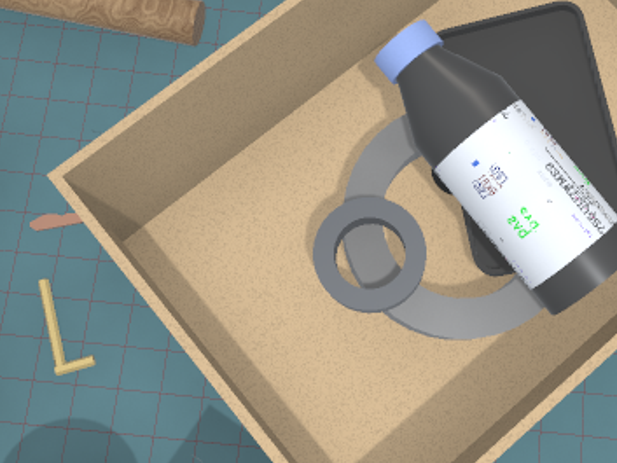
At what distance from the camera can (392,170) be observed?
1.565ft

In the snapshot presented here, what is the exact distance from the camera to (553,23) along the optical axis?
1.701ft

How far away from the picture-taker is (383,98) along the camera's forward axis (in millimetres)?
547

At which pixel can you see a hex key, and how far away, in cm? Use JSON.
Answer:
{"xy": [56, 338], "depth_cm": 52.1}

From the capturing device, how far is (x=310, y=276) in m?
0.525

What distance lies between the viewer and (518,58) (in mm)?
520

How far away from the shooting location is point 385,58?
45.0 cm
